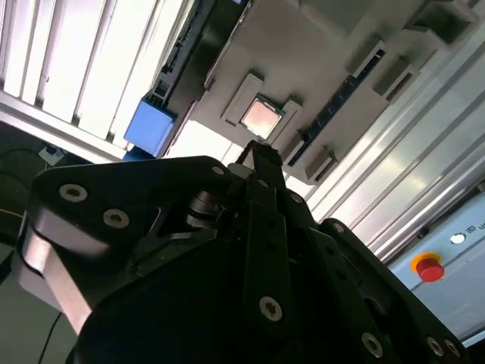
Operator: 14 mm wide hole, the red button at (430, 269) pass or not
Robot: no
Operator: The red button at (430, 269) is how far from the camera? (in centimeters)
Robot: approximately 36.7 cm
